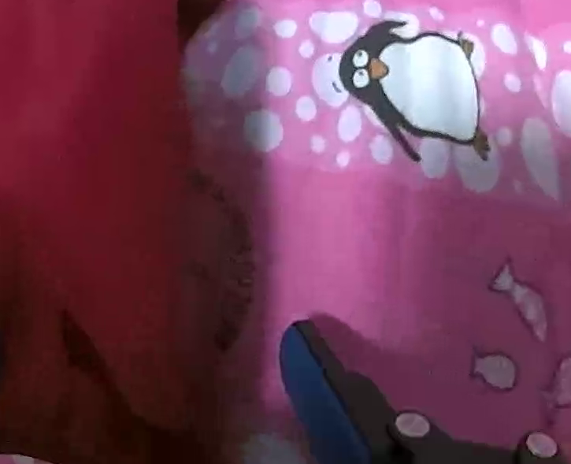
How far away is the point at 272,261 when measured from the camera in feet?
0.460

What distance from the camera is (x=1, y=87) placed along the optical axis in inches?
6.12

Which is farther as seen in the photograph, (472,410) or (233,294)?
(233,294)

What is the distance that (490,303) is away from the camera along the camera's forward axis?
0.400ft

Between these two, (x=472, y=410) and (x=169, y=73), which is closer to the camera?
(x=472, y=410)

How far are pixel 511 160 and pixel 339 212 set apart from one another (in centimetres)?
5.5

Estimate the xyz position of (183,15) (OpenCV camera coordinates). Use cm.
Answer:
(-3.8, -8.7, 17.8)

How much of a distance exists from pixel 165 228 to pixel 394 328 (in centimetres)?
6.8

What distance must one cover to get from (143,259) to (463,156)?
0.318 ft

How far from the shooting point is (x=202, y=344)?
0.137 metres

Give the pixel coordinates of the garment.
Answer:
(1, 135)

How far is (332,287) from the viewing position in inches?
5.32

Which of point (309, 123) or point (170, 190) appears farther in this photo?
point (309, 123)

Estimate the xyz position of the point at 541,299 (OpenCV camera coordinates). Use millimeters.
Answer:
(71, 18, 117)

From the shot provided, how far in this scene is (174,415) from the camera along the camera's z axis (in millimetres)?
122

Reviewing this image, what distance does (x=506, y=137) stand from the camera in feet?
0.439

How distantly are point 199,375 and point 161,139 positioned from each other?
69mm

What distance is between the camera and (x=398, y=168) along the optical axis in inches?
5.52
